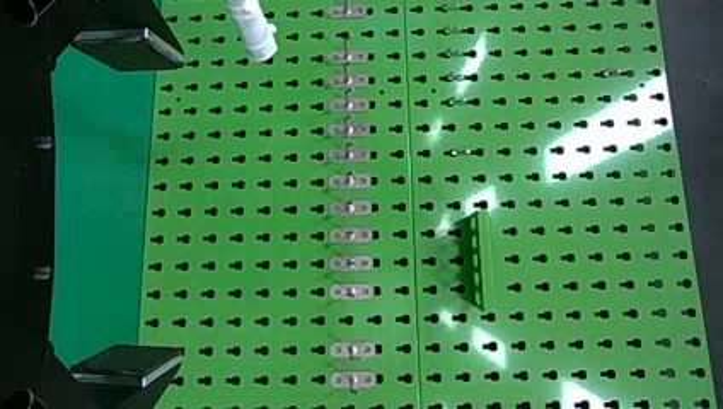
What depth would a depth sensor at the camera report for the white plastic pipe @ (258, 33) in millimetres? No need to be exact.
It's roughly 440 mm from the lens.
